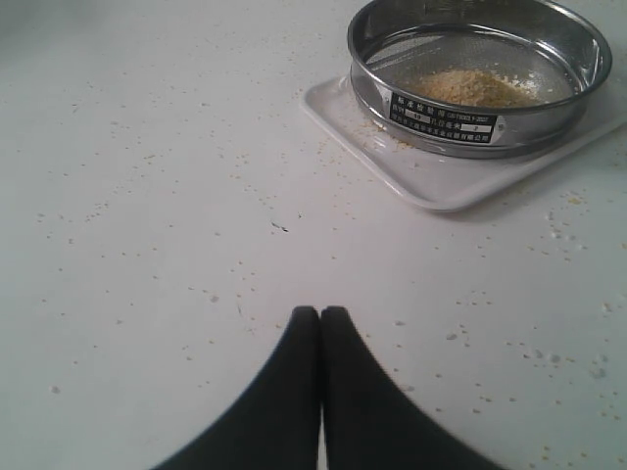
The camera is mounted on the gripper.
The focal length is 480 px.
For reaching the sieve, does the white tray at (434, 181) go up or down in the picture?
A. down B. up
B

Can you tell me if the small dark label is right or left of the sieve in this shot?
A. right B. left
B

Which direction on screen, down or up, brings the small dark label to the sieve?
A. down B. up
B

If the white tray at (434, 181) is moved to line up with the still gripper, must that move be to the right?
A. Yes B. No
B

